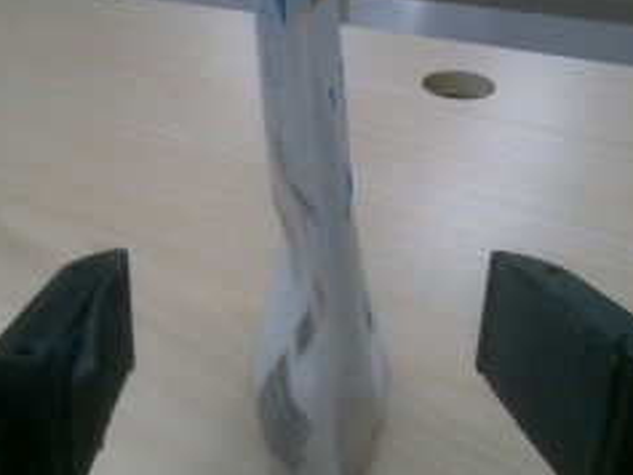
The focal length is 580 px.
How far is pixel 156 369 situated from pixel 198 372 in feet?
0.06

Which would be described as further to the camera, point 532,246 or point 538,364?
point 532,246

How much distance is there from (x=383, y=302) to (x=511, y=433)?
2.73 inches

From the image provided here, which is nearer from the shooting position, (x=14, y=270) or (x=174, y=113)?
(x=14, y=270)

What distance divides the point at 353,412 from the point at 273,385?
0.104ft

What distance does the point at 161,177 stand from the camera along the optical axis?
319 mm

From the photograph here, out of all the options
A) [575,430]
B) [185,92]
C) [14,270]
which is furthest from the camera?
[185,92]

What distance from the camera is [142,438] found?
189 mm

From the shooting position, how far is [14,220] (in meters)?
0.29

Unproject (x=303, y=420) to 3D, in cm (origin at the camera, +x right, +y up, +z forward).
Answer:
(-0.4, -4.6, 14.7)

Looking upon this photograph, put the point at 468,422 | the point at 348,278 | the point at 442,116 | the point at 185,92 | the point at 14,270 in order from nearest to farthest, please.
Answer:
1. the point at 348,278
2. the point at 468,422
3. the point at 14,270
4. the point at 442,116
5. the point at 185,92

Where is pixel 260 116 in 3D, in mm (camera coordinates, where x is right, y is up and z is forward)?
(-37, 78, 374)

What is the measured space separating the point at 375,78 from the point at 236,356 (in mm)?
261

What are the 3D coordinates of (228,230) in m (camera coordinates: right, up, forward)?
(-0.043, 0.003, 0.280)

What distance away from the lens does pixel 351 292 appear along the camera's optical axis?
11.5 centimetres

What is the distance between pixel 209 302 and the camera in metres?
0.24

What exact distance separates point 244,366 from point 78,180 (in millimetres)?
171

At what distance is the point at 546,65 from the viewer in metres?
0.42

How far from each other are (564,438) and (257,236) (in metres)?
0.20

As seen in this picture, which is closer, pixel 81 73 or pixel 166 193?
pixel 166 193

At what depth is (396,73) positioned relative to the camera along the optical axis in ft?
1.38

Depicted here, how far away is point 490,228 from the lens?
0.28m

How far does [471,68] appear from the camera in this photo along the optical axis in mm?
423
